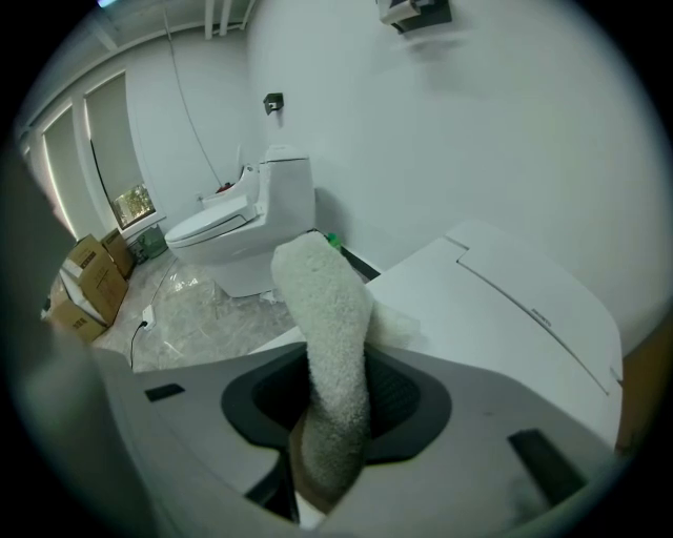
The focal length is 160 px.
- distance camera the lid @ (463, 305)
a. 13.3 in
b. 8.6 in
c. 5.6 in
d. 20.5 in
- c
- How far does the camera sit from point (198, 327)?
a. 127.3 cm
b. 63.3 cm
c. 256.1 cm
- b
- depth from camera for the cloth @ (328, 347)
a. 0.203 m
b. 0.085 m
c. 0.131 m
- b
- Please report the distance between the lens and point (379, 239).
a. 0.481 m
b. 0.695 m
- b
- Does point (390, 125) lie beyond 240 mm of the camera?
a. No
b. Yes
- b
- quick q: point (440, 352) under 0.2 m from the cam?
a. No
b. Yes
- b
